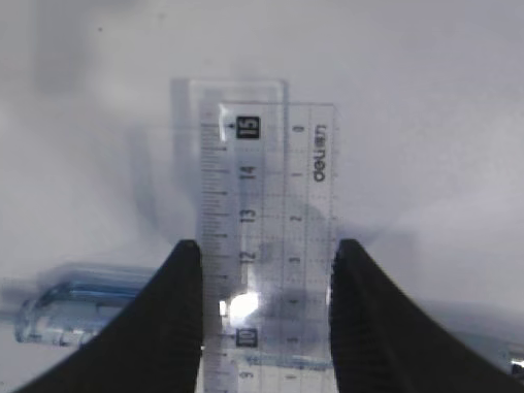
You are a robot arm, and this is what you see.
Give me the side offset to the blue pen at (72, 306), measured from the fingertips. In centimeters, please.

Left 5 cm

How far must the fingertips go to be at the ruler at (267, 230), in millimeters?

About 7 mm

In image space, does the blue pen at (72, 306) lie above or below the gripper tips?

Below

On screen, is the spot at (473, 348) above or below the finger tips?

Below

